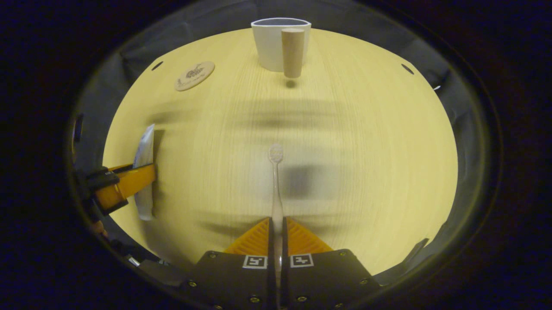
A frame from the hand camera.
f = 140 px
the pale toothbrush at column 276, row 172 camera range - 15.2cm
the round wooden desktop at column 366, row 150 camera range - 15.0cm
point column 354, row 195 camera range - 14.2cm
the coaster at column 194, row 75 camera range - 18.5cm
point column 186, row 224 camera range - 14.4cm
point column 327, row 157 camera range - 15.2cm
